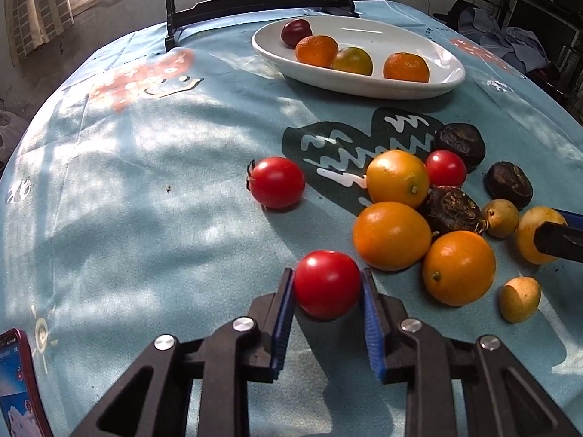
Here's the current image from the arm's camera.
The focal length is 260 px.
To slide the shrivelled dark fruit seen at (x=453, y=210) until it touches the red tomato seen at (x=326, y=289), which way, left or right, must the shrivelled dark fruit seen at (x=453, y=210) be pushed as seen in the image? left
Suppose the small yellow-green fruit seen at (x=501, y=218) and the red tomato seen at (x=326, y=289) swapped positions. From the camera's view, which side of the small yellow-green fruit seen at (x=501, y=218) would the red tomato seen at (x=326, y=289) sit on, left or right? right
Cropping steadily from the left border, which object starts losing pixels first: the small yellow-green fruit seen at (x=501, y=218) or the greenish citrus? the greenish citrus
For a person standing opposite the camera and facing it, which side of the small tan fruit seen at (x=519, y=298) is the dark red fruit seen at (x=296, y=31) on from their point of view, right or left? right
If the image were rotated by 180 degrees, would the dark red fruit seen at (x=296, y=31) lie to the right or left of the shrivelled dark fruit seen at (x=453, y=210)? right
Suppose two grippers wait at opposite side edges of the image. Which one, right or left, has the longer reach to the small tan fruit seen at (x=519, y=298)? left
